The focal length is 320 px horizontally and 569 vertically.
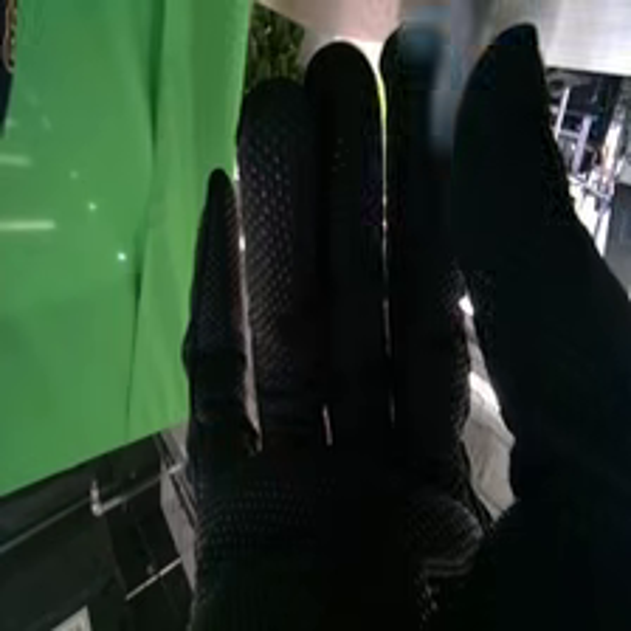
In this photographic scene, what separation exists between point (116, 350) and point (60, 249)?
1.040 feet

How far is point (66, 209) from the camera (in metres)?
1.117

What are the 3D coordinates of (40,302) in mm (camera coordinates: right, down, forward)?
(-1000, -21, 1135)

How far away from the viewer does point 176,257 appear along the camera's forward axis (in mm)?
1368

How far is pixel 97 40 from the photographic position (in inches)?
41.22

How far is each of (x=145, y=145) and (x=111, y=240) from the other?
0.822 feet

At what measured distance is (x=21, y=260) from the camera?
3.483 ft

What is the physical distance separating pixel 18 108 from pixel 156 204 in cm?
42.0

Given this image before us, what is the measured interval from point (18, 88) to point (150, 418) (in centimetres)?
88.5

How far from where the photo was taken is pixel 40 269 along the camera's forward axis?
3.642ft

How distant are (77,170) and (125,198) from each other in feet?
0.508

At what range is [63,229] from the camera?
1.128 meters

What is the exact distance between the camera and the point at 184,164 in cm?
129.4

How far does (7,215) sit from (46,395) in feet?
1.366

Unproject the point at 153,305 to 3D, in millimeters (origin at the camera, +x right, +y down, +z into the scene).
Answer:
(-719, -19, 1380)

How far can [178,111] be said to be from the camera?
1241 millimetres

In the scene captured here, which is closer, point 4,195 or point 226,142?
point 4,195

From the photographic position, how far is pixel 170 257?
1.358 m

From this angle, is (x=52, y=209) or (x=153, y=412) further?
(x=153, y=412)

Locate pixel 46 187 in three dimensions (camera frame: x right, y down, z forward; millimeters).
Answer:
(-919, -239, 1065)

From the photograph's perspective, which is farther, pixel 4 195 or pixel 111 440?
pixel 111 440
